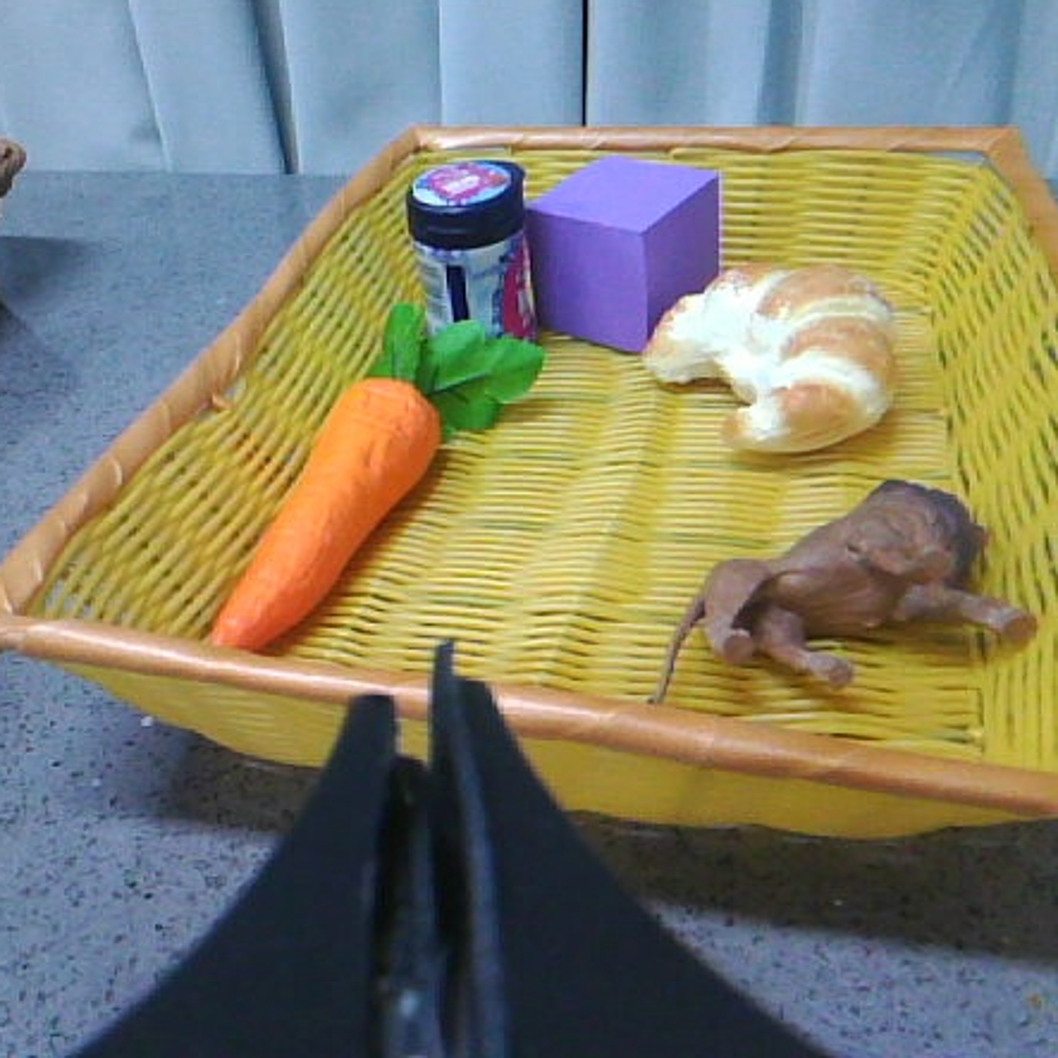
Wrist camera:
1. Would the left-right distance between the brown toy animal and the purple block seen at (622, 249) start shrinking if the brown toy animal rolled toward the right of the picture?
no
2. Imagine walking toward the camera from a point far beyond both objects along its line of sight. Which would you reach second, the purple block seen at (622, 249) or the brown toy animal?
the brown toy animal
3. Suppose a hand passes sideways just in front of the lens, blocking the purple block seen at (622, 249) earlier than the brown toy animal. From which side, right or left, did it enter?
left
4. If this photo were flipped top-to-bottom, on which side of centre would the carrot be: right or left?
left
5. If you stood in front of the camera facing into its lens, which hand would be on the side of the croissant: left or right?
left
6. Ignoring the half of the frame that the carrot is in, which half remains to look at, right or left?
right
